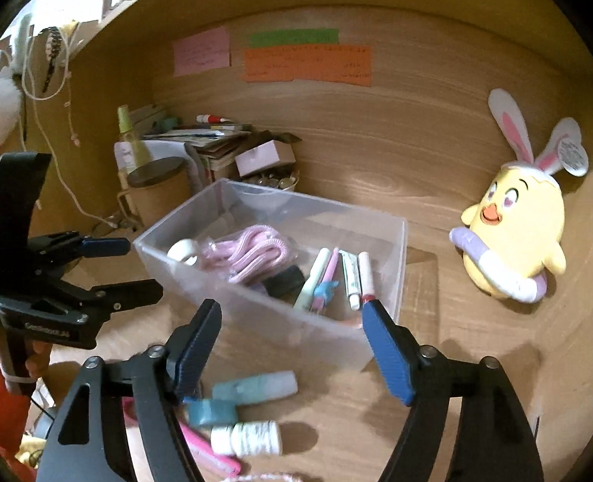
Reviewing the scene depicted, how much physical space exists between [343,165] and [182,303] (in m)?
0.314

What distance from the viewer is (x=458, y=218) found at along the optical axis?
13.30 inches

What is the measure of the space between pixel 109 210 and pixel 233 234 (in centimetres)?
33.6

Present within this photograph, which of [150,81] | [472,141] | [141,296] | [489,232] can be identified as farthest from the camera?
[150,81]

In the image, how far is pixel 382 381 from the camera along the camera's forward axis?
0.595 feet

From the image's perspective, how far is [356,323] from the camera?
0.217 meters

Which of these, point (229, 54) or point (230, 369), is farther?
point (229, 54)

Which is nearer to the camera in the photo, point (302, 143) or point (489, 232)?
point (489, 232)

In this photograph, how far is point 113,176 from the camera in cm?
38.8

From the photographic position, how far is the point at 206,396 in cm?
16.9

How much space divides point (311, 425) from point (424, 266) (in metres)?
0.251

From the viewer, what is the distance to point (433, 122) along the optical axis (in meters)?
0.276

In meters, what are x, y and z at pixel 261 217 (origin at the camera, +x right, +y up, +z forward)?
(-0.050, 0.034, 0.343)

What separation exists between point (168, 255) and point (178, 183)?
119mm

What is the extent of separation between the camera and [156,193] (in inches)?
10.68

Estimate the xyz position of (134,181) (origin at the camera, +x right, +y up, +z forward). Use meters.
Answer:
(-0.217, 0.081, 0.259)

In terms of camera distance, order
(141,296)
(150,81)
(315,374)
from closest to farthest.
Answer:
1. (141,296)
2. (315,374)
3. (150,81)

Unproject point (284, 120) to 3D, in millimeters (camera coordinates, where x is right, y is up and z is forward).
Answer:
(-19, 203, 365)

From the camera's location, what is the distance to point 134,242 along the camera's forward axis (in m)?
0.214

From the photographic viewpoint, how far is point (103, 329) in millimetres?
207

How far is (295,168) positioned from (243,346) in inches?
11.39

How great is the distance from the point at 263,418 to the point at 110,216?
490mm

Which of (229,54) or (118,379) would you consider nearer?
(118,379)
